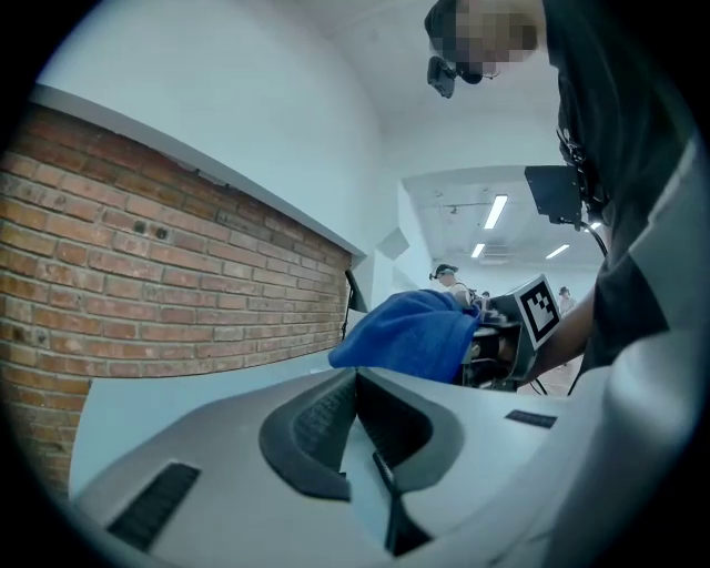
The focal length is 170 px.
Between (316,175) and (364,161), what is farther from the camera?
(364,161)

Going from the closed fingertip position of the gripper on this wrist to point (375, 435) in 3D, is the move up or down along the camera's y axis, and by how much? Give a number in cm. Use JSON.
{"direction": "down", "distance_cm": 4.0}

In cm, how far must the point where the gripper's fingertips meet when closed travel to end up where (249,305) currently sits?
64.1

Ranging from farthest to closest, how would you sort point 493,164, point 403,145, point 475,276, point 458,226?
point 475,276 → point 458,226 → point 403,145 → point 493,164

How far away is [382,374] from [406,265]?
2263mm

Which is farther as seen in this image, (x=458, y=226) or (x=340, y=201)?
(x=458, y=226)

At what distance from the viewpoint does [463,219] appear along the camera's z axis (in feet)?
11.275

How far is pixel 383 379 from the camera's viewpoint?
88 millimetres

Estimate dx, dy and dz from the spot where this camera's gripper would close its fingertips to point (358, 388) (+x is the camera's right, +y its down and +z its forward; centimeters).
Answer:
(-0.5, 1.5, -1.3)

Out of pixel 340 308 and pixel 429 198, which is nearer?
pixel 340 308

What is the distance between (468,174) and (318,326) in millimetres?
1676

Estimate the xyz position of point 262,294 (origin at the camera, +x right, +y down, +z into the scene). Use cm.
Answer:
(-38.3, 5.0, 64.4)

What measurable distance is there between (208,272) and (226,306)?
139 millimetres

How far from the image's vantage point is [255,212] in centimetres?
59.4

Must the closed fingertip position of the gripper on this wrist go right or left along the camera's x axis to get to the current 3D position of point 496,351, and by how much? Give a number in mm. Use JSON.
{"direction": "right", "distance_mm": 137}

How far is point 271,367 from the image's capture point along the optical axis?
619 mm

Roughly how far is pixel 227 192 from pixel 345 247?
28.13 inches

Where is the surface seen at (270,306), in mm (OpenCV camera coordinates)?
(-365, 105, 674)

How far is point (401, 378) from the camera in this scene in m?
0.090

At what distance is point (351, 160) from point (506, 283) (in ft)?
20.303

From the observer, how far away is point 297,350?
808mm

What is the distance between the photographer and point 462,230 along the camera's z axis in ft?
12.938

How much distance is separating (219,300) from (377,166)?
156.5 centimetres

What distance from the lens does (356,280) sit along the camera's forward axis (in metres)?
1.206

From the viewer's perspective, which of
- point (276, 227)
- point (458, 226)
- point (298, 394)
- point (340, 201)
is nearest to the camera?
point (298, 394)

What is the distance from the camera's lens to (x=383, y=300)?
1.314m

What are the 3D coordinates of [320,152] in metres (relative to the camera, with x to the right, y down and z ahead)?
(-0.173, -0.652, 0.706)
